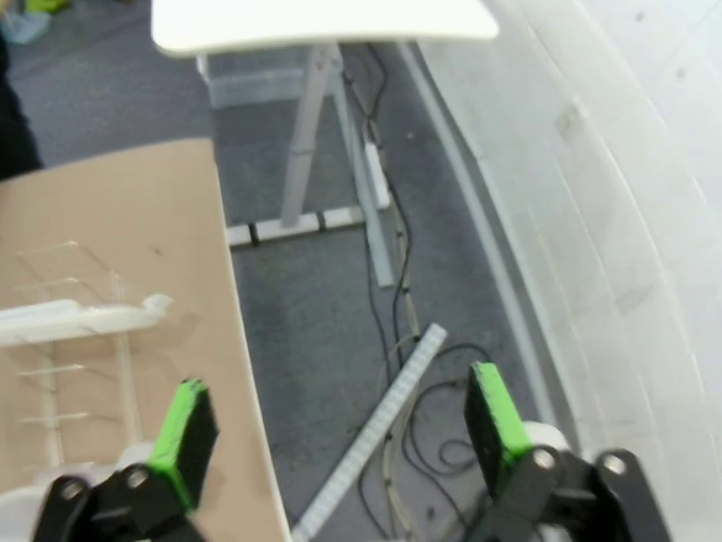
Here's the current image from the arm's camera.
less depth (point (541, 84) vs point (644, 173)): Point (644, 173).
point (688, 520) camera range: 1.015 meters.
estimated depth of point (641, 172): 1.085 meters.
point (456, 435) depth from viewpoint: 1.546 meters.
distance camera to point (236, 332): 0.434 meters.
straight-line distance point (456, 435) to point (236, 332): 1.324 meters.
